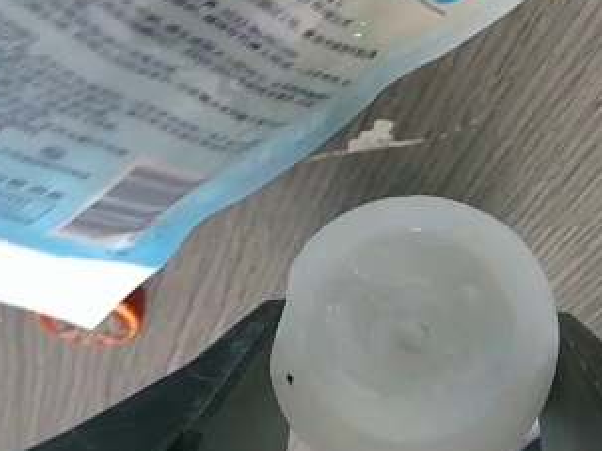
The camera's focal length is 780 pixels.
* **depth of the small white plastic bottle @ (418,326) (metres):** 0.13
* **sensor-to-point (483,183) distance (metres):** 0.16
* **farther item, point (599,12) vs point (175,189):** point (175,189)
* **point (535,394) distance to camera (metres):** 0.12
